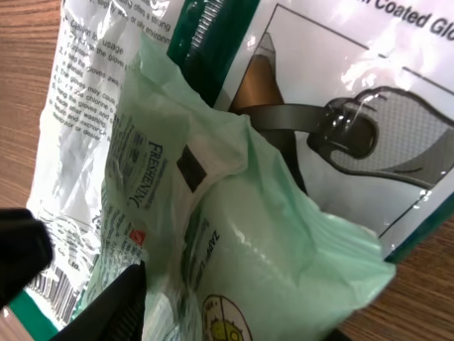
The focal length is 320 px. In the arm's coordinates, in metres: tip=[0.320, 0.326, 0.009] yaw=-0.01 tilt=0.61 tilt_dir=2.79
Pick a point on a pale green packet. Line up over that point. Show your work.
Pale green packet: pixel (261, 275)
Where the gripper would land: (201, 279)
Offset right in the picture ≈ 0.025 m
Offset up in the picture ≈ 0.017 m
Picture right, in the arm's axes = (cos(yaw), sin(yaw)) = (cos(-0.01), sin(-0.01)) = (1.000, -0.010)
Picture up, in the arm's axes = (-sin(yaw), cos(yaw)) = (0.010, 1.000)
Move = offset right · picture right + offset up · picture up = 0.025 · (1.000, -0.010) + 0.017 · (0.010, 1.000) = (0.025, 0.017) m
Target = tip + move = (0.320, 0.326) + (0.025, 0.017) = (0.345, 0.343) m
Length of the move = √(0.025² + 0.017²) = 0.030 m
Lined up before moving (within 0.02 m)? 0.030 ≥ 0.02, so no
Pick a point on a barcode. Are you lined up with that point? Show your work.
Barcode: pixel (56, 290)
Where the gripper would land: (201, 279)
Offset right in the picture ≈ -0.107 m
Offset up in the picture ≈ -0.057 m
Picture right, in the arm's axes = (cos(yaw), sin(yaw)) = (cos(-0.01), sin(-0.01)) = (1.000, -0.010)
Picture up, in the arm's axes = (-sin(yaw), cos(yaw)) = (0.010, 1.000)
Move = offset right · picture right + offset up · picture up = -0.107 · (1.000, -0.010) + (-0.057) · (0.010, 1.000) = (-0.108, -0.056) m
Target = tip + move = (0.320, 0.326) + (-0.108, -0.056) = (0.212, 0.270) m
Length of the move = √((-0.108)² + (-0.056)²) = 0.122 m
Lined up (within 0.02 m)? 0.122 ≥ 0.02, so no
